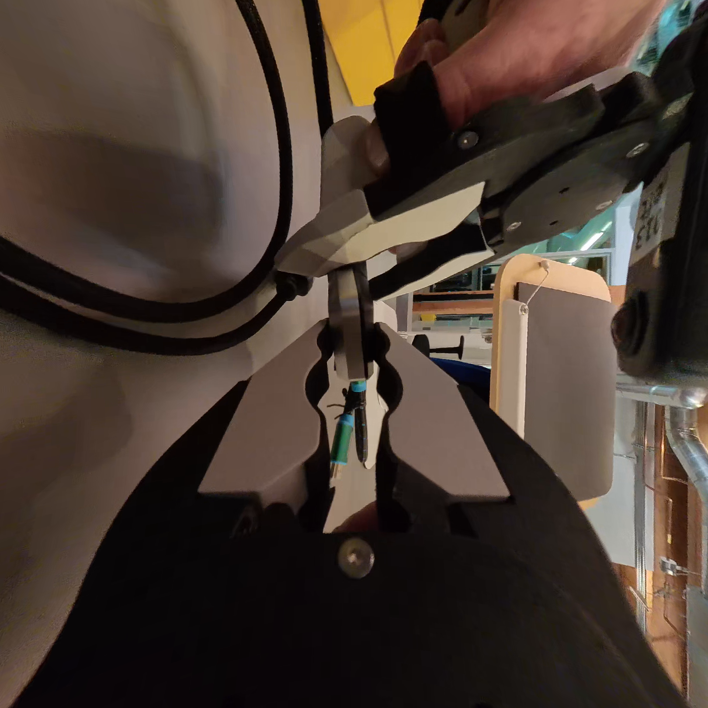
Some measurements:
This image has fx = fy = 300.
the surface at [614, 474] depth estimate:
384.4 centimetres
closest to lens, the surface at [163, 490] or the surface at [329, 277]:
the surface at [163, 490]
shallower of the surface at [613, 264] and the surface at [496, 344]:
the surface at [496, 344]
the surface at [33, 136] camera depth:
8.2 centimetres
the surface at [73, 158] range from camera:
9.1 centimetres
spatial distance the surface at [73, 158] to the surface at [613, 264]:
462.8 centimetres
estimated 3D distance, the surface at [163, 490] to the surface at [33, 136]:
10.3 centimetres
